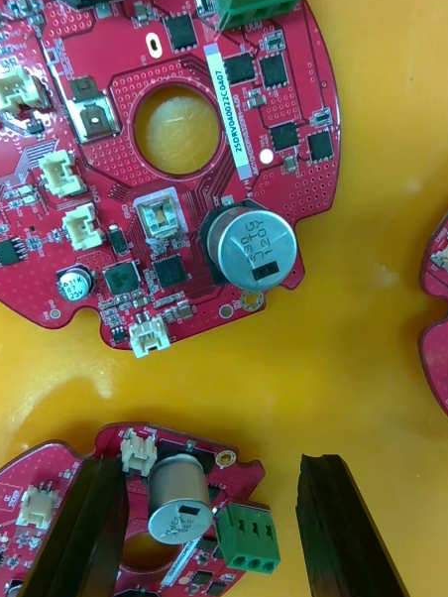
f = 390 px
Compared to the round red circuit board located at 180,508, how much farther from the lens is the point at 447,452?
about 0.031 m
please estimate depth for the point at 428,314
about 0.108 m
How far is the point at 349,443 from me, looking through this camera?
about 0.121 m
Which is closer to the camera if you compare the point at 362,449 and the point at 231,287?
the point at 231,287
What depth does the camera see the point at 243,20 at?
about 0.075 m
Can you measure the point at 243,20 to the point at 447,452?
about 0.133 m
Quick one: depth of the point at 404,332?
about 0.109 m
